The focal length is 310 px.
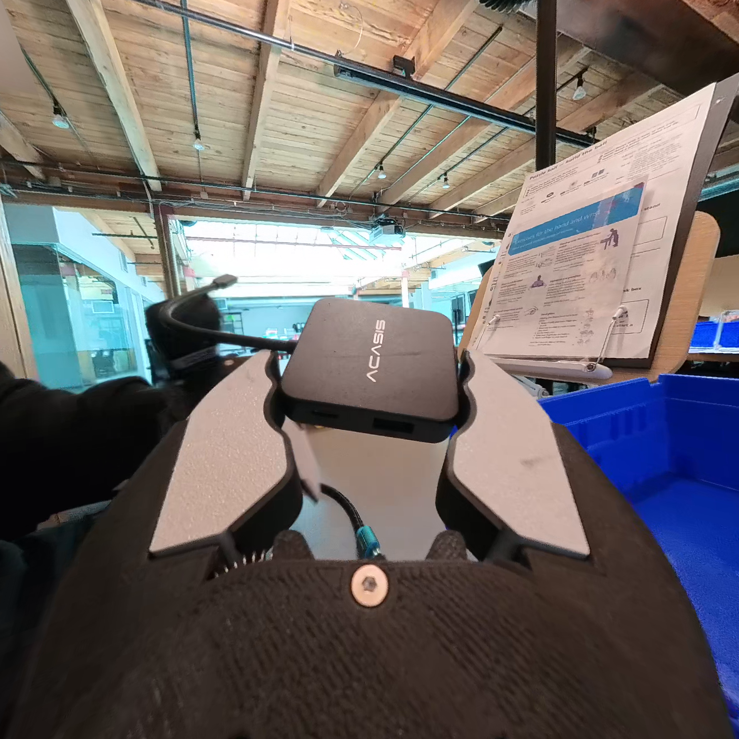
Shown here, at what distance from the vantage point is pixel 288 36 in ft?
8.371

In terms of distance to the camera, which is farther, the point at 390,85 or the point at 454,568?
the point at 390,85

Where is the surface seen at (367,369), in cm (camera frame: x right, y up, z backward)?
(-0.1, 0.0, -11.5)

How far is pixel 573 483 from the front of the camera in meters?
0.071

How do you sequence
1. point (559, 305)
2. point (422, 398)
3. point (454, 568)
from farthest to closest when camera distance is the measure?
point (559, 305) > point (422, 398) > point (454, 568)

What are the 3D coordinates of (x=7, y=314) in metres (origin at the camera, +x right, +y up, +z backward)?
(-0.842, 0.127, -0.720)

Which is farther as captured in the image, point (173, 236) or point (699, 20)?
point (173, 236)

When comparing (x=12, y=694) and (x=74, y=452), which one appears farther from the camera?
(x=74, y=452)

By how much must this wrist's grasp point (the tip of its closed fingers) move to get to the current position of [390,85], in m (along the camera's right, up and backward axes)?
(0.184, 2.480, -2.573)

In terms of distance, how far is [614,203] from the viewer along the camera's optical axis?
467mm

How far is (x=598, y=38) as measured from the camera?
175.0cm

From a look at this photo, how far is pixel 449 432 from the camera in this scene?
0.106 metres

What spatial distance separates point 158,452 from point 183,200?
5.776 metres

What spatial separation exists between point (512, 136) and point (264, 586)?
5.807m

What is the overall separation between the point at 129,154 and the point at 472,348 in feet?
17.614

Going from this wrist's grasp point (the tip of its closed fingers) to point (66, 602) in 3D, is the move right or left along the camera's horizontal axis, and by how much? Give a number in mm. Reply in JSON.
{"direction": "left", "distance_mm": 50}

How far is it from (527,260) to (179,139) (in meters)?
4.920

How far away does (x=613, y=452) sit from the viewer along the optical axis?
0.942 feet

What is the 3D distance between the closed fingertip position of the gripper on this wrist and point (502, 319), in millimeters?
492

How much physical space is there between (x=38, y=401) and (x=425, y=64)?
3.707 m

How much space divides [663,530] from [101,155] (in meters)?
5.871

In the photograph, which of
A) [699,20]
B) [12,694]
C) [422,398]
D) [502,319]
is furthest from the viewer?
[699,20]

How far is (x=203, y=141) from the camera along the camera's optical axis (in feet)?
12.739

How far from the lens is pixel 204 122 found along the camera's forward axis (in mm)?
3555

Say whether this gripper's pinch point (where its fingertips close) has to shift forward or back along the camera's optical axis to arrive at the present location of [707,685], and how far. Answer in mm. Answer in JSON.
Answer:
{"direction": "back", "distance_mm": 101}

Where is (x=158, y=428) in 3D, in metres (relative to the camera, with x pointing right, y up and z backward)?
(-0.220, -0.062, -0.324)

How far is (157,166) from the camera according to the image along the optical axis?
4280mm
